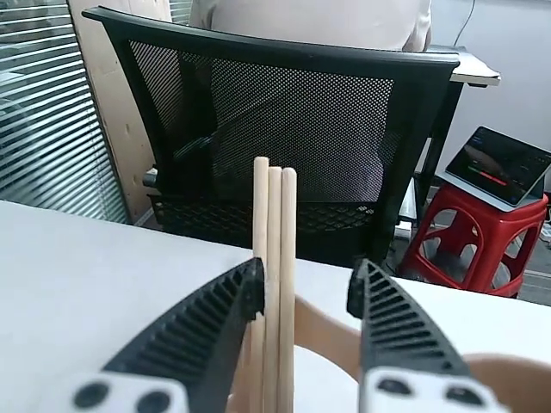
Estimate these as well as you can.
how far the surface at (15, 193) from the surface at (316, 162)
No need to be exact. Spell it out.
Twenty-eight inches
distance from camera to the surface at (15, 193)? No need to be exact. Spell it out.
Thirty-five inches
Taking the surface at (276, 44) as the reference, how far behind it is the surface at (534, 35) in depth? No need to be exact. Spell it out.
Forty-three inches
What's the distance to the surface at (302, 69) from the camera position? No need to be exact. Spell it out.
Twenty inches
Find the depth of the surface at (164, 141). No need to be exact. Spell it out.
Twenty-seven inches
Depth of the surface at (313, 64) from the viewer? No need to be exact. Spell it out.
Twenty inches
